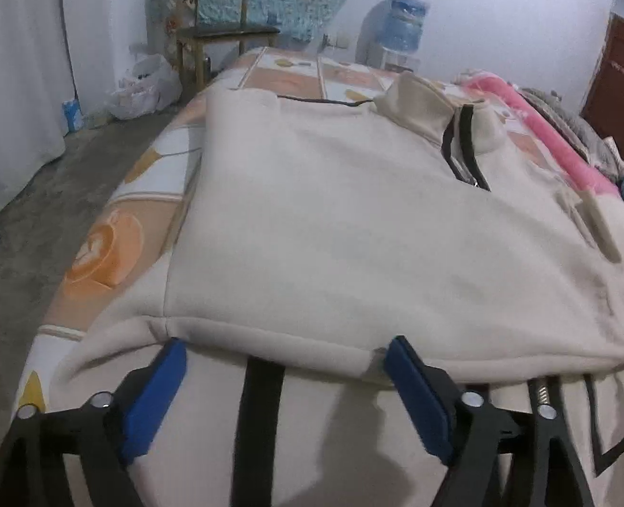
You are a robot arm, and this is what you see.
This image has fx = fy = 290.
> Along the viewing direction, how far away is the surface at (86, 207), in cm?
76.7
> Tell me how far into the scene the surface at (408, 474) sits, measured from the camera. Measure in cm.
9.1
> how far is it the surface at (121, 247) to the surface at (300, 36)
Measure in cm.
190.4
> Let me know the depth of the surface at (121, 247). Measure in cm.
13.9
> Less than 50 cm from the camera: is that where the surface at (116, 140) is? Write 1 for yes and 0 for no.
0
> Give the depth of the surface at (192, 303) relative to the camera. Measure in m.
0.113
